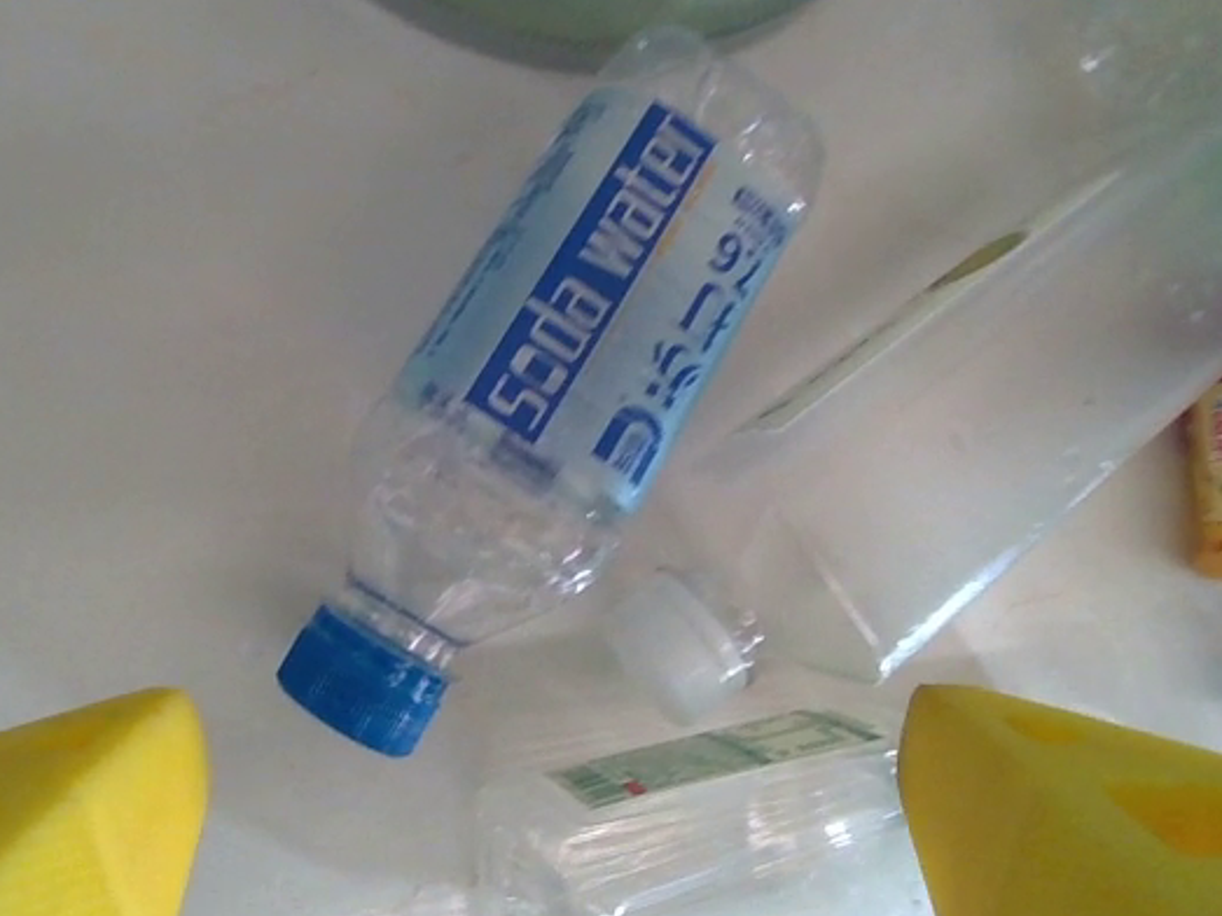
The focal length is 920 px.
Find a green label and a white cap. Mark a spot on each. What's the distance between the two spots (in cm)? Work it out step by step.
Green label: pixel (606, 781), depth: about 19.0 cm
White cap: pixel (671, 646), depth: about 19.7 cm
Offset across the image: about 3.0 cm
Depth offset = 19.7 - 19.0 = 0.7 cm
Straight-line distance = sqrt(offset across the image^2 + depth offset^2) = sqrt(3.0^2 + 0.7^2) = 3.1 cm
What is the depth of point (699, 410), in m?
0.24
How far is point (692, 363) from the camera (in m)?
0.18
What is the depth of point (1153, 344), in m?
0.22
